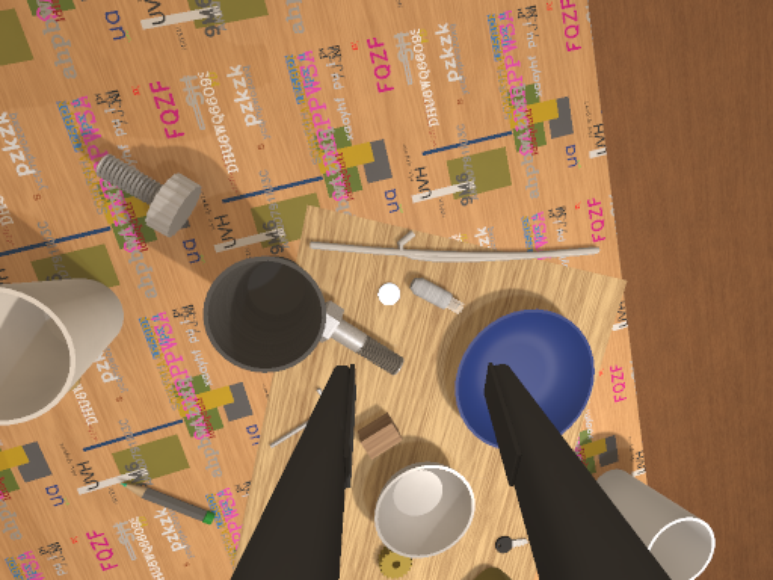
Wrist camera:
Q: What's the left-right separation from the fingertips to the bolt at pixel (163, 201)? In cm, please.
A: 16.8 to the left
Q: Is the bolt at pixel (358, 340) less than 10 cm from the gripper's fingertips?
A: No
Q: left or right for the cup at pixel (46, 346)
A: left
